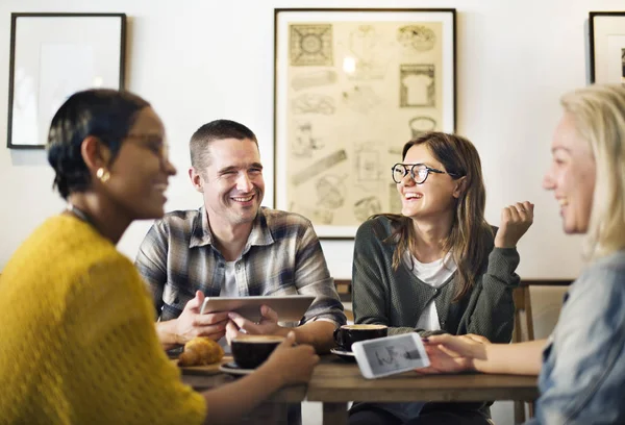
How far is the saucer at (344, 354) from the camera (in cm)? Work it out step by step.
Opposite edges: (330, 351), (355, 358)
Physical size ≈ 6.2 cm
Size in pixels = √((355 − 330)² + (358 − 351)²) = 26 px
Focal length ≈ 680 px
Distance = focal length × physical size / size in pixels = 680 × 6.2 / 26 = 162.2 cm
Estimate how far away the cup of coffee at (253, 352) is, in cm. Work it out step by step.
Opposite edges: (230, 342), (281, 342)
Physical size ≈ 10.6 cm
Size in pixels = 281 − 230 = 51 px
Distance = focal length × physical size / size in pixels = 680 × 10.6 / 51 = 141.3 cm
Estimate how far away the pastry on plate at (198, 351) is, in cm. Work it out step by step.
Opposite edges: (179, 356), (224, 353)
Physical size ≈ 10.4 cm
Size in pixels = √((224 − 179)² + (356 − 353)²) = 45 px
Distance = focal length × physical size / size in pixels = 680 × 10.4 / 45 = 157.2 cm
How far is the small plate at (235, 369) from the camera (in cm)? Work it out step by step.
Opposite edges: (220, 364), (250, 373)
Physical size ≈ 6.5 cm
Size in pixels = √((250 − 220)² + (373 − 364)²) = 31 px
Distance = focal length × physical size / size in pixels = 680 × 6.5 / 31 = 142.6 cm
